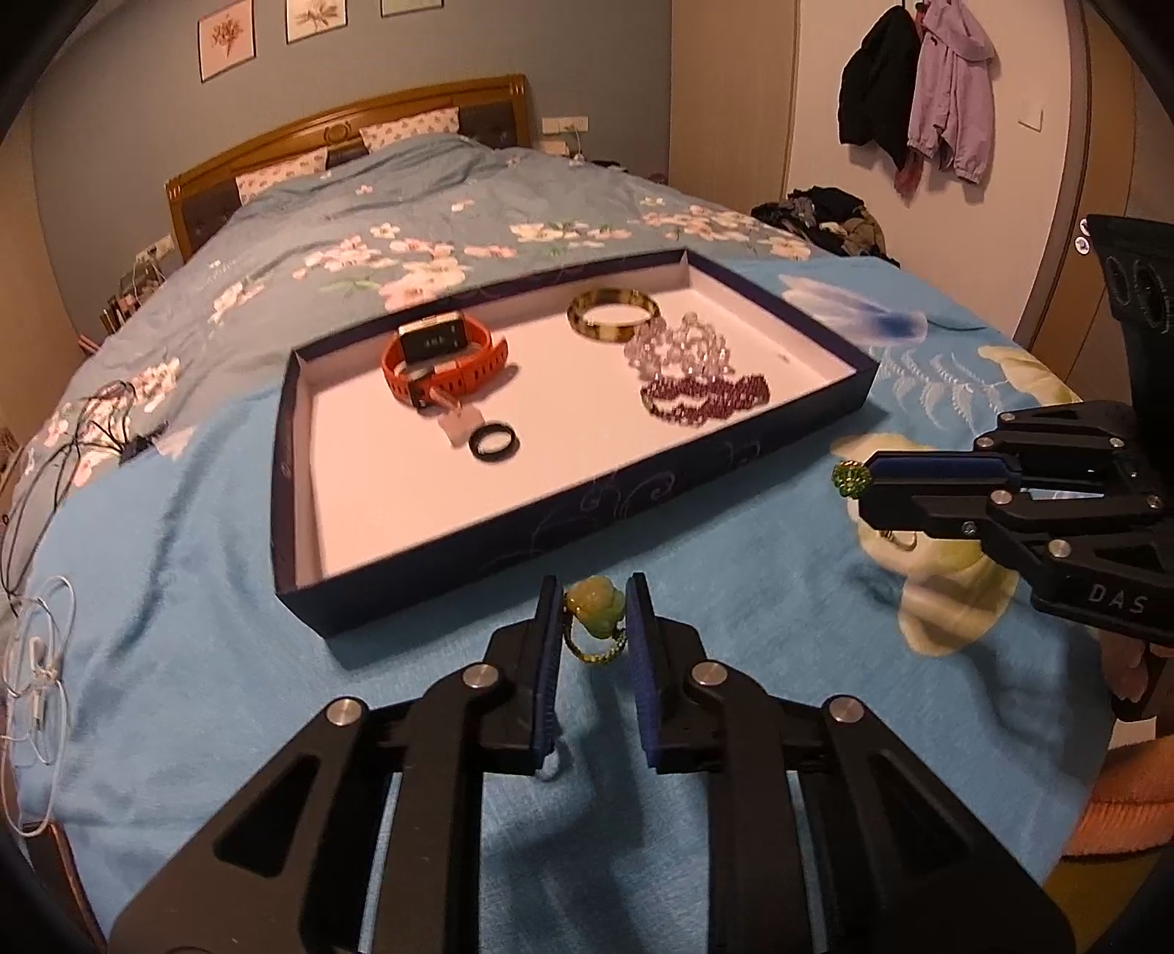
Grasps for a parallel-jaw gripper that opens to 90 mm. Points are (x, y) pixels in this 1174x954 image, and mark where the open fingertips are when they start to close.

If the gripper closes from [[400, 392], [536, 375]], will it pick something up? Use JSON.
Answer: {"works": false, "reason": "finger_hits_object"}

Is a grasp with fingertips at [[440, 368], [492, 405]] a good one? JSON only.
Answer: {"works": true}

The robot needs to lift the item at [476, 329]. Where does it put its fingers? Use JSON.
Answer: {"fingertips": [[402, 421], [522, 350]]}

